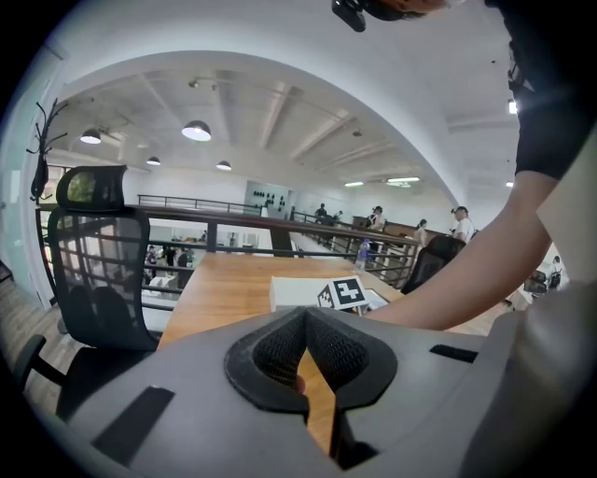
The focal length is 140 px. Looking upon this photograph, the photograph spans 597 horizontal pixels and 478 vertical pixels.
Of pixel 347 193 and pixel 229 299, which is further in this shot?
pixel 347 193

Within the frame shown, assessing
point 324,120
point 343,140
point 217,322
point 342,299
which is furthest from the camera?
point 343,140

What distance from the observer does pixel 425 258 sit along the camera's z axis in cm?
96.2

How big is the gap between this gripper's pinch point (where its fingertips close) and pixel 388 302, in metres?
0.649

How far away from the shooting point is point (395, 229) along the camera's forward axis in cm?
503.6

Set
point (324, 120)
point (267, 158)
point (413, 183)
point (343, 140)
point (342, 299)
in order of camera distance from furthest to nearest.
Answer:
point (267, 158) → point (413, 183) → point (343, 140) → point (324, 120) → point (342, 299)

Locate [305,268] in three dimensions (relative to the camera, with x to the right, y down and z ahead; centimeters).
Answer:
(2.1, 17.9, 80.7)

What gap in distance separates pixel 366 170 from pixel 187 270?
6.256 meters

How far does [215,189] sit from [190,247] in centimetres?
581.5

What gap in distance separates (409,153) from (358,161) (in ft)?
12.075

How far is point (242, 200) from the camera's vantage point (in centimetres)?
583.7

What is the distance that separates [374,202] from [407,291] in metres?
5.490

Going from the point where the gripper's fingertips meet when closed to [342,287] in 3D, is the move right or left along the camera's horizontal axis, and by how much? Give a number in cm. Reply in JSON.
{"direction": "right", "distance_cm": 7.2}

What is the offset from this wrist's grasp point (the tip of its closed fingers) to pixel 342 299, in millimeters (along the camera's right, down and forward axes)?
(68, 62, 136)

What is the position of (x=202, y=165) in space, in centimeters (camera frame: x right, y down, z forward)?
(-405.0, -295.0, 470.3)

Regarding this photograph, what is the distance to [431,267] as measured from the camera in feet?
2.929

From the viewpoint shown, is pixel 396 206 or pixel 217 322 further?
pixel 396 206

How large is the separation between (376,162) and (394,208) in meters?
1.950

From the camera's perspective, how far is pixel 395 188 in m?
4.944

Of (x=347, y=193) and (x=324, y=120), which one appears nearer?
(x=324, y=120)

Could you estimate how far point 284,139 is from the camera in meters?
4.600

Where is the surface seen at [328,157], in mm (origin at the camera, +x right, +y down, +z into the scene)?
(1069, -3214, 5133)

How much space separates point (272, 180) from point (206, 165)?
287.8 centimetres

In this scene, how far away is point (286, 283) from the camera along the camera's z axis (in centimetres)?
47.0

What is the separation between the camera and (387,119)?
1069mm

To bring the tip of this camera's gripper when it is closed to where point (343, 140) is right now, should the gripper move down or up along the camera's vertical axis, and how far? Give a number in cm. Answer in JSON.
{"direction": "up", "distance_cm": 306.7}

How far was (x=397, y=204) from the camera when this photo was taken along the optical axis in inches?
191.94
